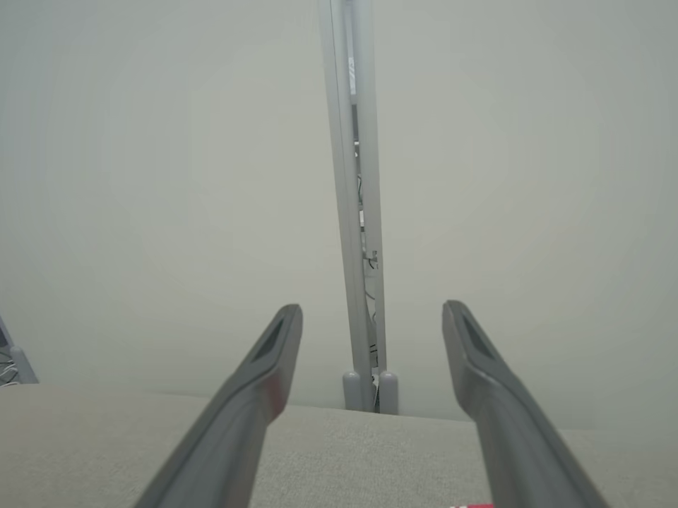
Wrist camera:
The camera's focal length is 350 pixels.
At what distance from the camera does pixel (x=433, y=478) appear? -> Estimated at 29.6 cm.
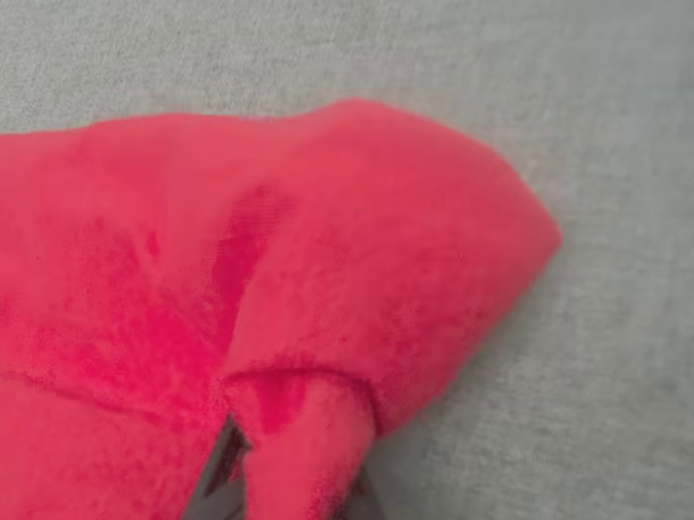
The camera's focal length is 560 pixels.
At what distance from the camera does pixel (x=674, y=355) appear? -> Estimated at 8.3 cm.
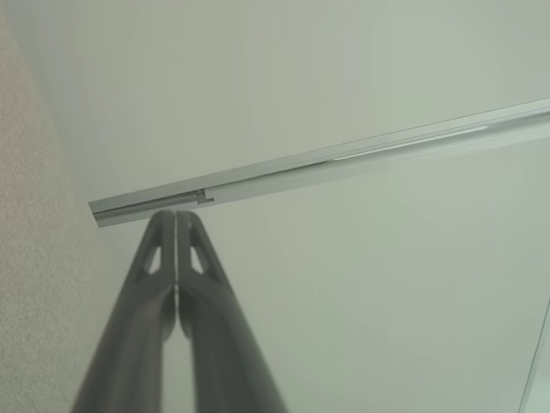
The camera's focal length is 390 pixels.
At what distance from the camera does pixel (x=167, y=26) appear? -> Estimated at 47.8 cm.
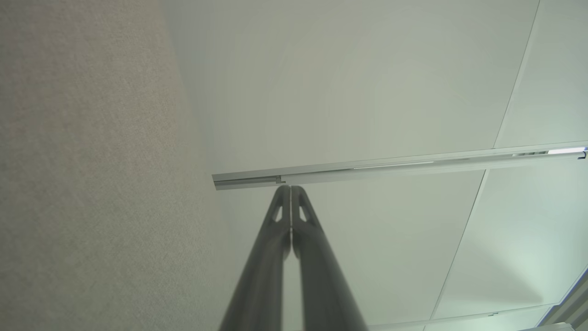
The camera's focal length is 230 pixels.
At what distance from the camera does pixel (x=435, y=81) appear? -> Estimated at 50.1 cm.
